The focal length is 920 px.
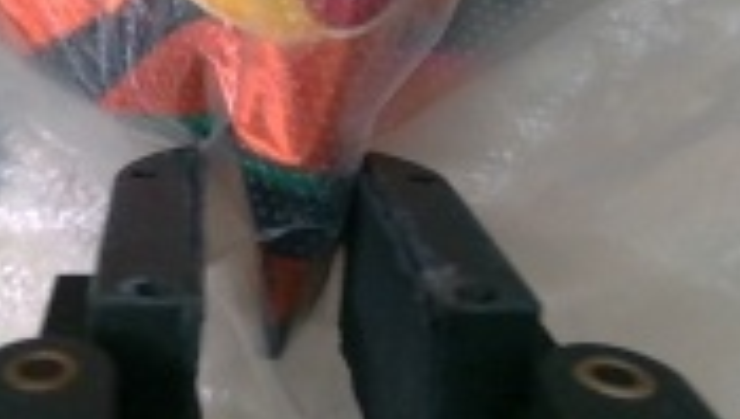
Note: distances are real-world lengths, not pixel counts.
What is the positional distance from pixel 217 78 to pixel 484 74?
0.043m

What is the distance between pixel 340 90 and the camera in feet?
0.291

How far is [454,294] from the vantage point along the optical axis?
3.01 inches

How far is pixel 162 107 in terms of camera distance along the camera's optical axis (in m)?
0.095

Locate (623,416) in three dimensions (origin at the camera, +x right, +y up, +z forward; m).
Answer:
(0.017, -0.014, 0.070)

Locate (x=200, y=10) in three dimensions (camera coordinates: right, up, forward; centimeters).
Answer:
(-1.6, 1.9, 8.7)

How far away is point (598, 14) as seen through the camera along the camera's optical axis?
127 mm

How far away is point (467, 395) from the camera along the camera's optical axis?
77 millimetres

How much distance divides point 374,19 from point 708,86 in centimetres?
7.6

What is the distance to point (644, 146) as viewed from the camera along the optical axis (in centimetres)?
14.5

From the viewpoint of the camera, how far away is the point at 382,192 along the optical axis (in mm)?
93

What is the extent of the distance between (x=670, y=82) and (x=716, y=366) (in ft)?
0.130

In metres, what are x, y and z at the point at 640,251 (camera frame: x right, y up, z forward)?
(0.038, -0.006, 0.143)

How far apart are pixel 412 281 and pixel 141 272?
0.075 feet

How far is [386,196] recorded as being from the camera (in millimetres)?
93

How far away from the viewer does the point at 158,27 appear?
90 millimetres
